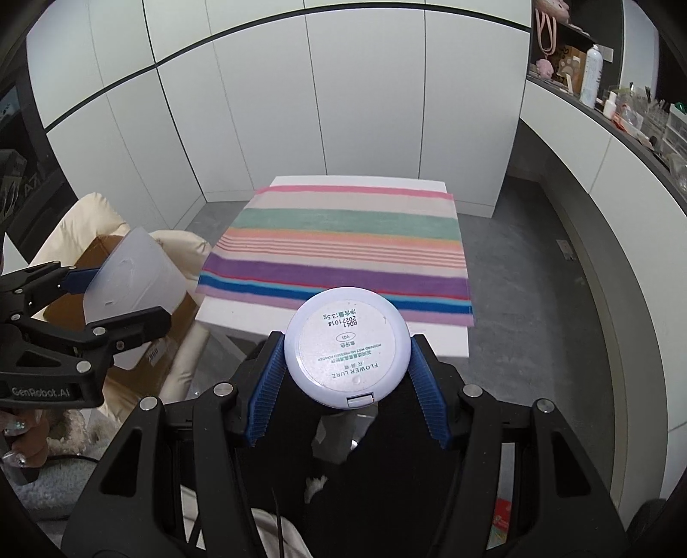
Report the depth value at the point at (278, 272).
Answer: Its depth is about 0.559 m.
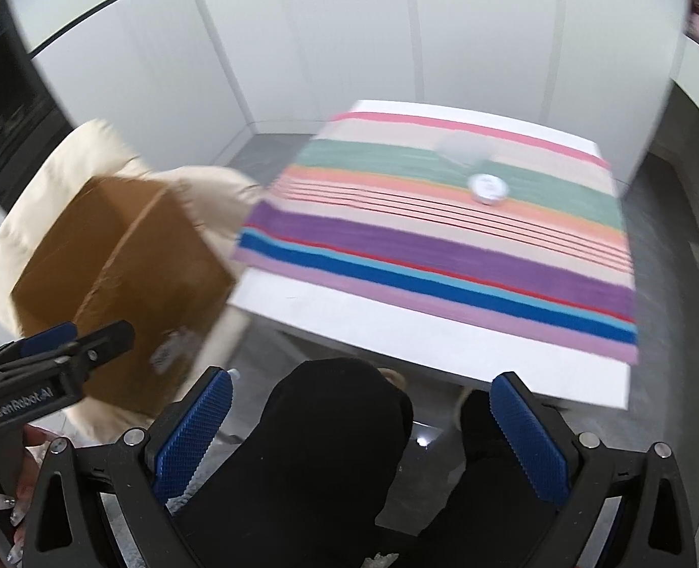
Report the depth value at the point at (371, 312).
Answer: Its depth is about 0.372 m.
